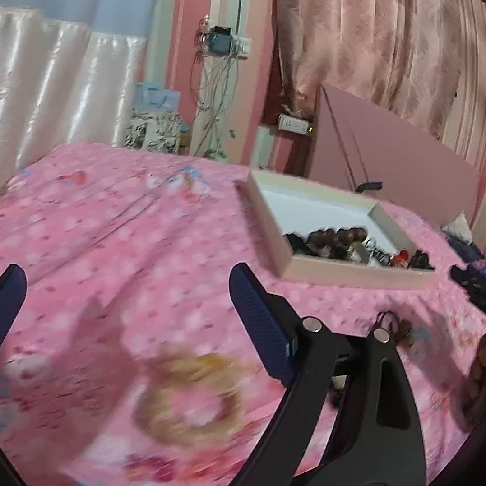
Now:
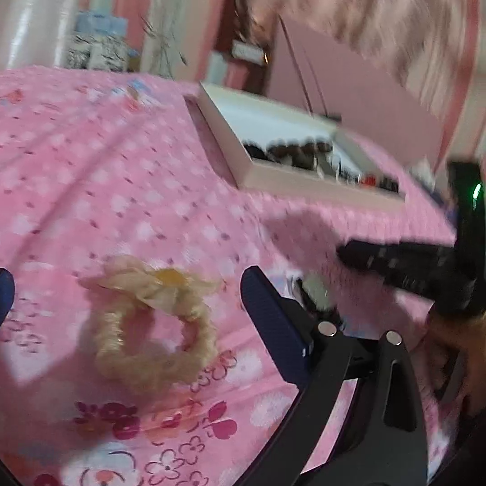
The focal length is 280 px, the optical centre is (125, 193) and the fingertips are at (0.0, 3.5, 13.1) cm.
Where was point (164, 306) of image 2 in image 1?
[207, 385]
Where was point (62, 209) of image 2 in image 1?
[127, 300]
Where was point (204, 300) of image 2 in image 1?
[240, 381]
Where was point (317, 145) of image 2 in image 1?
[353, 234]
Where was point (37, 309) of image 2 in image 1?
[103, 383]
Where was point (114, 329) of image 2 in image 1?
[165, 401]
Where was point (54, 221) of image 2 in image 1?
[121, 311]
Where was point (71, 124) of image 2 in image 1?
[134, 216]
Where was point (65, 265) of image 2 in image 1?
[128, 347]
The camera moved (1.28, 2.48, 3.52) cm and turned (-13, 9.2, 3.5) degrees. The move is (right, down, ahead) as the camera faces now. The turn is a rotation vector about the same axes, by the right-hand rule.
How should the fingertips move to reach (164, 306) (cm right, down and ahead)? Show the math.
Same point in image 1: (207, 385)
Lens distortion: too large to triangulate
Depth by eye: about 12.1 cm
Right of the camera: about 1.8 cm
Down from the camera: about 5.2 cm
From the fingertips = (right, down, depth) - fingertips = (1.8, 5.2, 12.1) - (0.0, 3.5, 13.1) = (1.8, 1.7, -1.0) cm
Between the fingers? maybe
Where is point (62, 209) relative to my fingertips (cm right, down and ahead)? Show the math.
Same point in image 1: (127, 300)
Lens distortion: too large to triangulate
Depth by eye: about 18.0 cm
Right of the camera: about -4.2 cm
Down from the camera: about 1.0 cm
From the fingertips = (right, down, depth) - fingertips = (-4.2, 1.0, 18.0) - (0.0, 3.5, 13.1) = (-4.2, -2.5, 4.9) cm
Between the fingers? no
